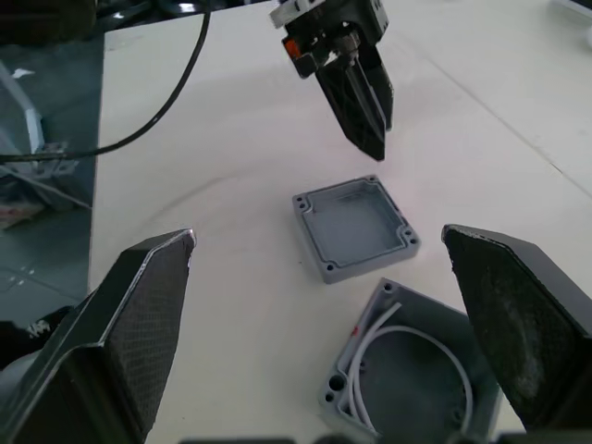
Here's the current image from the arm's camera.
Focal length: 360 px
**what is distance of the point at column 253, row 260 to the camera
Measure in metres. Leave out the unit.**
0.271

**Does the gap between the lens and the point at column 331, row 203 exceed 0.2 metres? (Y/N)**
Y

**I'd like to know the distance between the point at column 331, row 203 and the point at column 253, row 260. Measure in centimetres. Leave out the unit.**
7.5

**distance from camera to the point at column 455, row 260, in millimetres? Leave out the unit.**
98

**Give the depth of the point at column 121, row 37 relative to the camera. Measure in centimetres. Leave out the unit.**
60.0

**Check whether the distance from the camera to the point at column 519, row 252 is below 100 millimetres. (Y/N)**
Y

